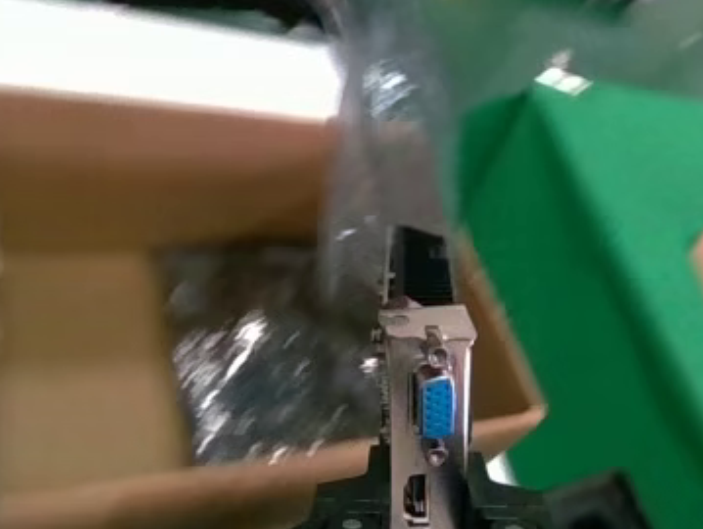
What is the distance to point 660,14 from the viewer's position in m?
3.30

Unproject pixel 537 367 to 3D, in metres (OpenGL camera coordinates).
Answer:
(0.250, -0.137, -1.037)

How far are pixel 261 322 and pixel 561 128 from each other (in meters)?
0.60

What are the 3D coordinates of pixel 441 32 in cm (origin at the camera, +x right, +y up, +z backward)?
(29.4, 75.7, -244.0)

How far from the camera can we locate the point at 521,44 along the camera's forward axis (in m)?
2.61

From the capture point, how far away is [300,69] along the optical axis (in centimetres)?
83.3

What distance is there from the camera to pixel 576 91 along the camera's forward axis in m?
1.11

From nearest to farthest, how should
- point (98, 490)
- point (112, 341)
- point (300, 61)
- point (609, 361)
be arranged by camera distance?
point (98, 490), point (112, 341), point (300, 61), point (609, 361)

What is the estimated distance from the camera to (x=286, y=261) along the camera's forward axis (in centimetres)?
63.7

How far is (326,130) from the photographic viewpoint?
0.56 m

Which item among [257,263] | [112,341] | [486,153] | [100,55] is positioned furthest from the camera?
[486,153]

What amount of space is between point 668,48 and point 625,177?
2.46m

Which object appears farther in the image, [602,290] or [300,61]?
[602,290]

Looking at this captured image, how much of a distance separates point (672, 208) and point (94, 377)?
79.7 centimetres

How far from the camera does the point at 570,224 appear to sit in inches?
39.06

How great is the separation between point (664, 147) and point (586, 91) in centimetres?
14.5

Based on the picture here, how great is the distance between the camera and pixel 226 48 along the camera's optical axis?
0.80m

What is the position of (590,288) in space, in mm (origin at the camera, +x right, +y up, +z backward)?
(301, -30, -961)

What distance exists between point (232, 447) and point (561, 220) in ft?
2.03

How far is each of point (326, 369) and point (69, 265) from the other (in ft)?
0.68

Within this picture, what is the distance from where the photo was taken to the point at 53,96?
18.22 inches

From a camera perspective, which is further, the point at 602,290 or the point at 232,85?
the point at 602,290

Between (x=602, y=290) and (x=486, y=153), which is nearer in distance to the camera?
(x=602, y=290)
